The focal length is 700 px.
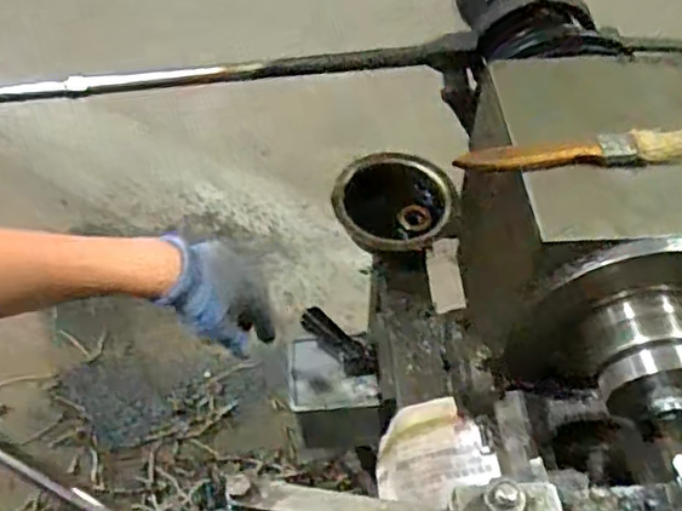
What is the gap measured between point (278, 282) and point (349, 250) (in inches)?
7.90

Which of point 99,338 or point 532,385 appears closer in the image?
point 532,385

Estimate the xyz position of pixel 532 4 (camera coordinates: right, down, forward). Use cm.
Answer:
(16.8, -22.0, 60.7)

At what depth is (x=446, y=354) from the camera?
707 millimetres

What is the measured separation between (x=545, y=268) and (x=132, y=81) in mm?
436

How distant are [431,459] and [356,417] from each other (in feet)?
2.571

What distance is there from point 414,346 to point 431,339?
0.062 feet

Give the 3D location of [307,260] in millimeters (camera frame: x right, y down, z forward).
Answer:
(-80, 12, 1660)

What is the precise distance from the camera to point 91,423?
1426 mm

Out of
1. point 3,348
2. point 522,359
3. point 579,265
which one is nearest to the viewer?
point 579,265

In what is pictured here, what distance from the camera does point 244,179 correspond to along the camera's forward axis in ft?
5.967

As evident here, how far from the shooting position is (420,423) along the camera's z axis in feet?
2.132

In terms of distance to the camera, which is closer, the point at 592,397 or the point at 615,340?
the point at 615,340

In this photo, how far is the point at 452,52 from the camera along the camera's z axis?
64.1cm

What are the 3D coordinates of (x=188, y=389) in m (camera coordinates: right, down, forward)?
(-0.316, 0.277, 1.465)

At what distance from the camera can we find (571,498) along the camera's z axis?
1.361ft

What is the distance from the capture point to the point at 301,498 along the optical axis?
438mm

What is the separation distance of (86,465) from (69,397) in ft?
0.546

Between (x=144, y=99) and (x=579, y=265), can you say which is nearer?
(x=579, y=265)

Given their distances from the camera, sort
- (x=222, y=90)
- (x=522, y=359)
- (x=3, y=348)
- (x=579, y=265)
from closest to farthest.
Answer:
(x=579, y=265)
(x=522, y=359)
(x=3, y=348)
(x=222, y=90)

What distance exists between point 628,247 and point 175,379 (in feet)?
4.012

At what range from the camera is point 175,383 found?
4.852ft

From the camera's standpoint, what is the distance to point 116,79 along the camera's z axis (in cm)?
65.4
